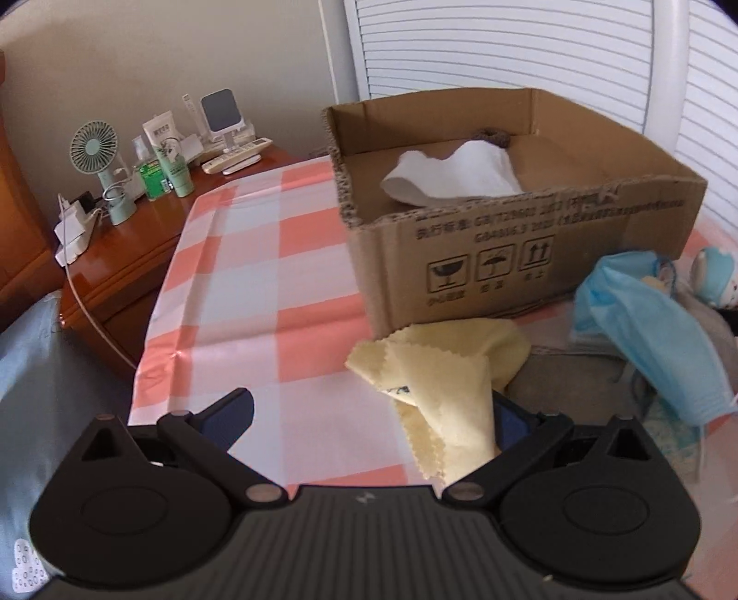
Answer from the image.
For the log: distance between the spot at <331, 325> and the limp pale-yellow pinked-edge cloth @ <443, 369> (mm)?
92mm
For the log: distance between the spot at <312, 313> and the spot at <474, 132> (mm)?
274mm
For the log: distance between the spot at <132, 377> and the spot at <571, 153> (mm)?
698mm
